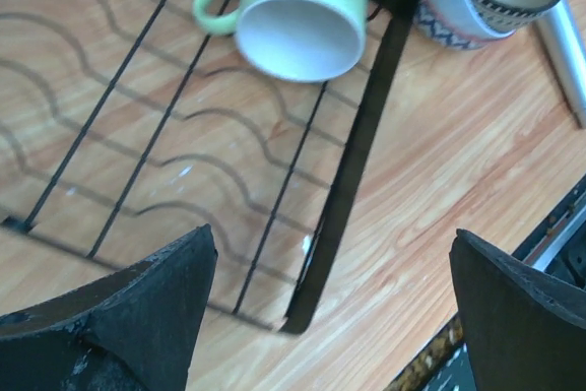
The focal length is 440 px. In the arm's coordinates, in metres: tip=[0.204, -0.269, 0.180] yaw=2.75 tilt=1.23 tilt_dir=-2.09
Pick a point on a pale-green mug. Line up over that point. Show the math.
Pale-green mug: pixel (295, 24)
Where the gripper would land: (247, 283)
Offset right in the image: about 0.009 m
Offset up in the image: about 0.168 m
Image right, in the arm's axes = (cos(yaw), sin(yaw)) = (cos(2.75), sin(2.75)) = (-0.924, 0.382)
Image up, in the arm's axes = (-sin(yaw), cos(yaw)) = (-0.382, -0.924)
Move = offset right * image right + offset up * image up = 0.009 * (-0.924, 0.382) + 0.168 * (-0.382, -0.924) = (-0.072, -0.152) m
Target = tip + move = (0.204, -0.269) + (-0.072, -0.152) = (0.132, -0.421) m
Length of the move = sqrt((-0.072)^2 + (-0.152)^2) = 0.168 m
Already lined up (within 0.02 m)? 0.168 >= 0.02, so no
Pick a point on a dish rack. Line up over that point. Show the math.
Dish rack: pixel (96, 131)
Where the gripper would land: (247, 283)
Offset right in the image: about -0.108 m
Offset up in the image: about 0.093 m
Image right, in the arm's axes = (cos(yaw), sin(yaw)) = (cos(2.75), sin(2.75)) = (-0.924, 0.382)
Image up, in the arm's axes = (-sin(yaw), cos(yaw)) = (-0.382, -0.924)
Move = offset right * image right + offset up * image up = -0.108 * (-0.924, 0.382) + 0.093 * (-0.382, -0.924) = (0.064, -0.127) m
Target = tip + move = (0.204, -0.269) + (0.064, -0.127) = (0.268, -0.396) m
Length of the move = sqrt(0.064^2 + (-0.127)^2) = 0.142 m
Already lined up (within 0.02 m)? 0.142 >= 0.02, so no
